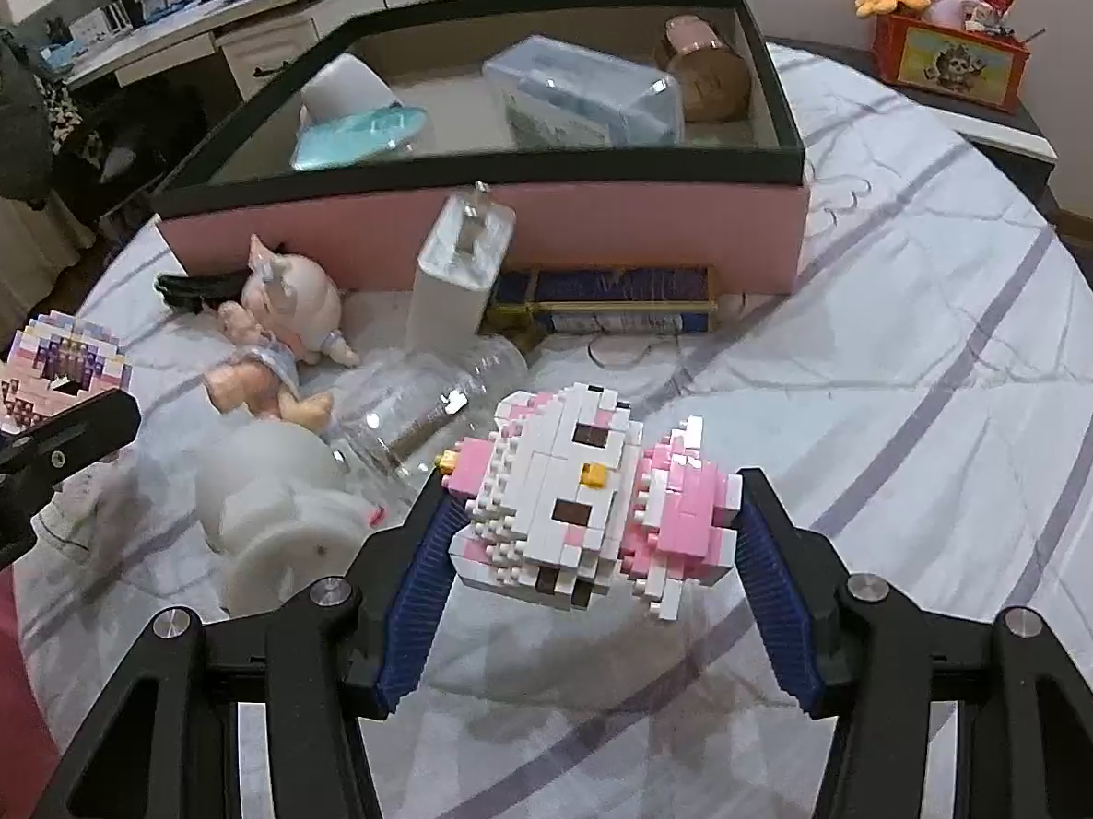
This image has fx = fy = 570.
Quick check: width of the white charger @ (458, 267)? -> 2.4 centimeters
What's the range from the camera to the white charger @ (458, 267)? -> 16.3 centimeters
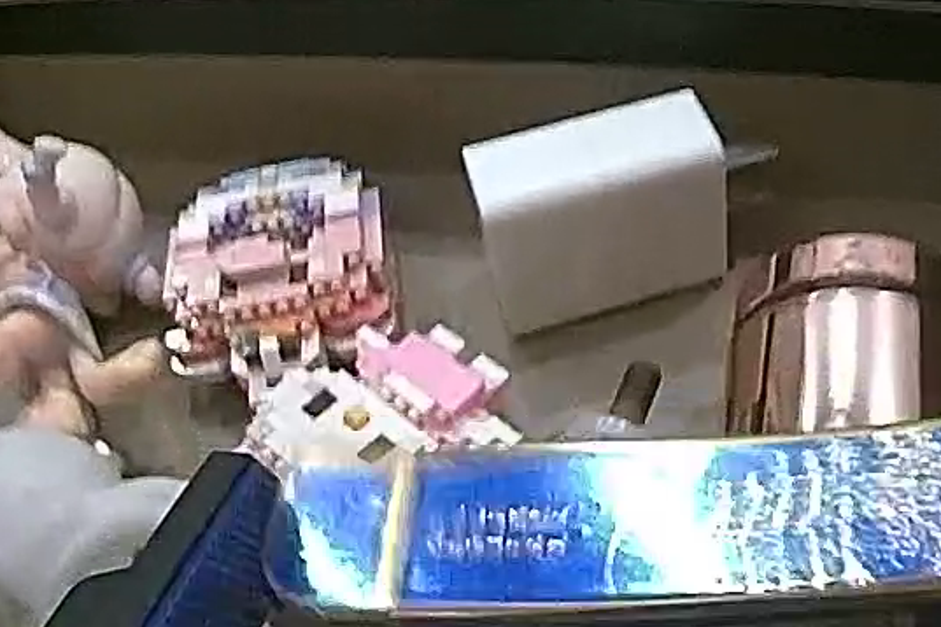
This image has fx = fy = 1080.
Quick check: width of the white adapter block @ (608, 209)? -> 4.9 centimeters
What's the range from the camera to the white adapter block @ (608, 209)? -> 21.2 centimeters
